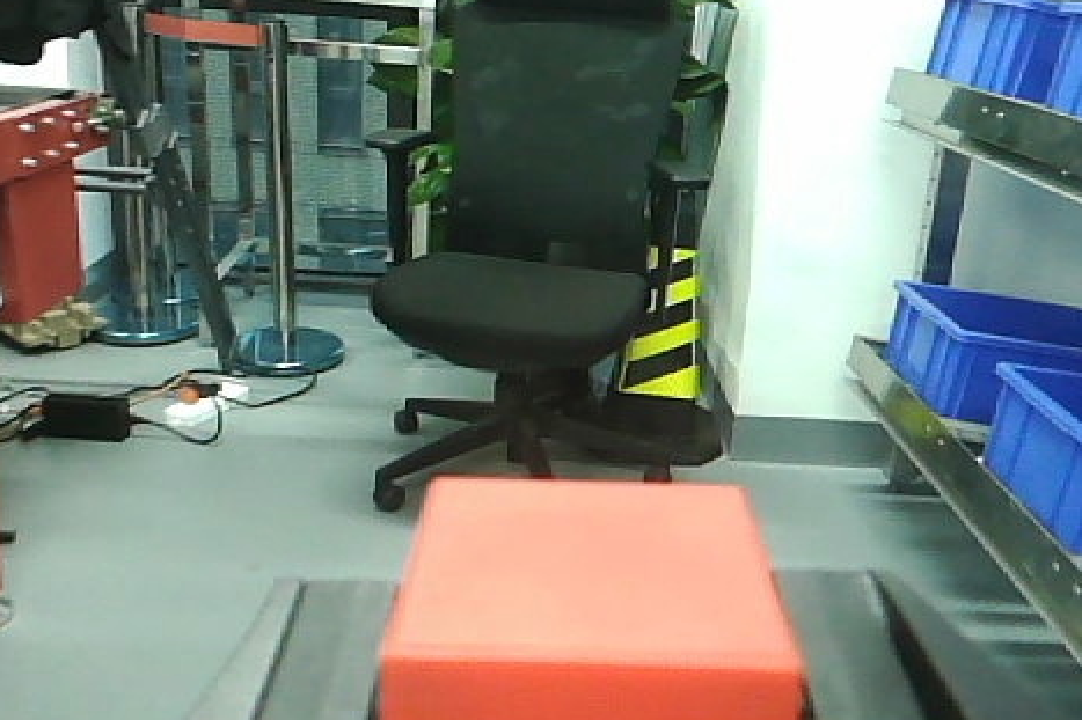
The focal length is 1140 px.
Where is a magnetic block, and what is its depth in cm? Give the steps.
Location: (594, 660)
Opposite edges: (381, 704), (800, 704)
Apparent size = 800 - 381 = 419 px
Real size ~ 3.1 cm
Depth = focal length * real size / apparent size = 1140 * 3.1 / 419 = 8.4 cm
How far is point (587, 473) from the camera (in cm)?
246.2
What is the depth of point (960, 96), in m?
1.88
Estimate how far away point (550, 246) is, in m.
2.43
